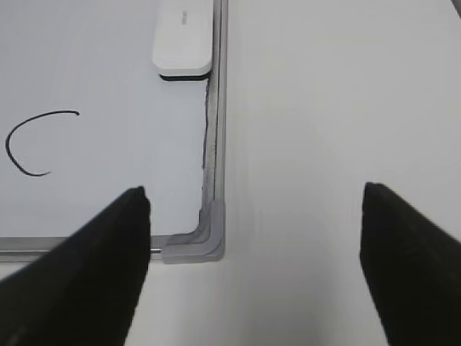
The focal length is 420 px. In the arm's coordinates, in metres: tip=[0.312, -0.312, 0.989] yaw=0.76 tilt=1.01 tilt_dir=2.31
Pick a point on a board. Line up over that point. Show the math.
Board: at (88, 40)
Where the gripper would land: (240, 330)
Offset right in the image ≈ -0.173 m
Offset up in the image ≈ 0.304 m
Image right, in the arm's axes = (cos(yaw), sin(yaw)) = (cos(0.76), sin(0.76)) = (0.725, 0.689)
Image up, in the arm's axes = (-sin(yaw), cos(yaw)) = (-0.689, 0.725)
Move = offset right × image right + offset up × image up = -0.173 × (0.725, 0.689) + 0.304 × (-0.689, 0.725) = (-0.335, 0.101) m
Goal = tip + move = (0.312, -0.312) + (-0.335, 0.101) = (-0.023, -0.211) m
Length of the move = √((-0.335)² + 0.101²) = 0.350 m
Lined up before the move (within 0.02 m)? 0.350 ≥ 0.02, so no
